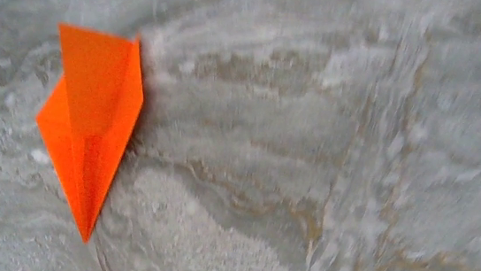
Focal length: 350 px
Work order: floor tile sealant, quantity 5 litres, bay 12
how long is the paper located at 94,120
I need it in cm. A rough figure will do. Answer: 16
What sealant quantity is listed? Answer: 5 litres
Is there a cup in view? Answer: No, there isn't.
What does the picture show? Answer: An orange folded shape, apparently paper, rests on a grey marbled surface.
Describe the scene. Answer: A bright orange object that looks like folded paper lies at the left on a grey, stone-patterned surface. The surface has pale streaks and brownish veins. The rest of it is bare.
